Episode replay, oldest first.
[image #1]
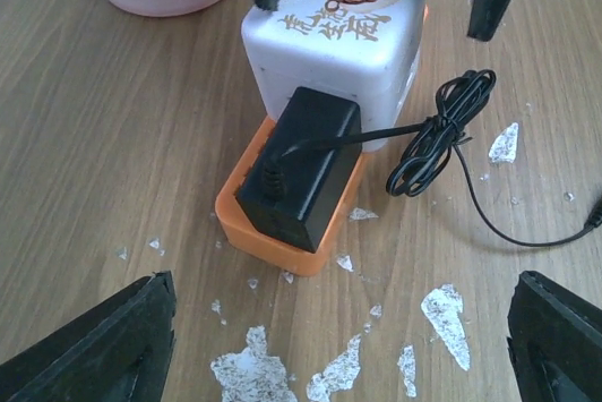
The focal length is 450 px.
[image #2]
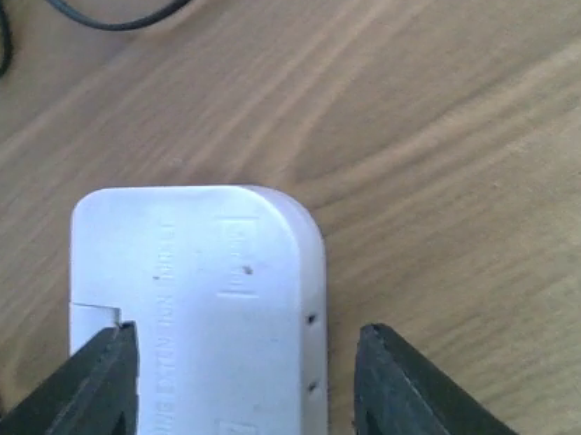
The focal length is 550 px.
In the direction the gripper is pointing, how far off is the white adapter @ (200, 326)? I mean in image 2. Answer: 0.4 inches
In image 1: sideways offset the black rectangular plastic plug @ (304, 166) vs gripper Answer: Left: 0.4 inches
